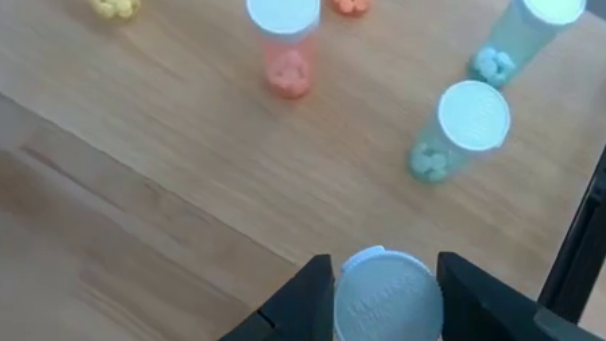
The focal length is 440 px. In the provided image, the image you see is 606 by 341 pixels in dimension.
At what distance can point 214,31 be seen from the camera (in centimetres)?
23.1

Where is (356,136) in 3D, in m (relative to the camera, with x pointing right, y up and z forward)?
(0.026, 0.016, 0.214)

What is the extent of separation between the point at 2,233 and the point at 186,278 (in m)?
0.144

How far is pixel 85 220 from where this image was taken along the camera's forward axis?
355 mm

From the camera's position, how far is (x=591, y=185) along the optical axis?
0.686 feet

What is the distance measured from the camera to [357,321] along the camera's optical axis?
99 mm

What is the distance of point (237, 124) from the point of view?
21.6cm

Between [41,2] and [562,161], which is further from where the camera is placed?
[41,2]

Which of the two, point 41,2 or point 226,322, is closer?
point 41,2

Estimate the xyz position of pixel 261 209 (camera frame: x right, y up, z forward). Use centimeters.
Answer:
(-1.9, -1.8, 20.6)

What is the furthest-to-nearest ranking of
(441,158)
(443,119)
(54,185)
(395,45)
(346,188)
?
(54,185) → (395,45) → (346,188) → (441,158) → (443,119)

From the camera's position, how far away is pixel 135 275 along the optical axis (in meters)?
0.344

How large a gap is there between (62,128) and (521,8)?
20.8 centimetres

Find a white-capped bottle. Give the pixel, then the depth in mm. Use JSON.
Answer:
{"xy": [388, 307], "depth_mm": 98}

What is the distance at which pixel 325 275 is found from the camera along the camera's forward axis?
90 mm

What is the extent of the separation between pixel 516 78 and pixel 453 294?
0.176m

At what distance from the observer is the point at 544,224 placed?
202 mm

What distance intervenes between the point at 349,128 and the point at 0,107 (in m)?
0.313
